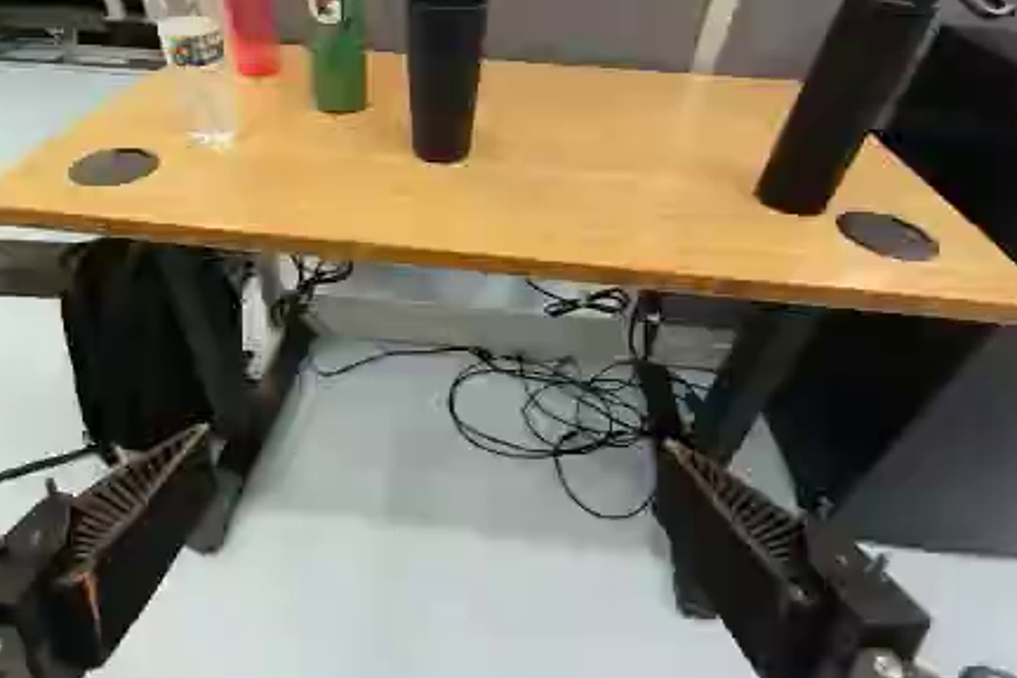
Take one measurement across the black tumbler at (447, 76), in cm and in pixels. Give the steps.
Real size ≈ 7.5 cm
Edges: (408, 76), (479, 76)
Size in the image = 479 - 408 = 71 px
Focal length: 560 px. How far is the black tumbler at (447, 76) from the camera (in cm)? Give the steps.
Distance = focal length · real size / size in the image = 560 · 7.5 / 71 = 59.2 cm
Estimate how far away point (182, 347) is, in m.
1.070
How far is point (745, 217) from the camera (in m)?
0.588
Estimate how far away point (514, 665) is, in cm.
87.0
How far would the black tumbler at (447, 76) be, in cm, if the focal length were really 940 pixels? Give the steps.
Distance = focal length · real size / size in the image = 940 · 7.5 / 71 = 99.3 cm
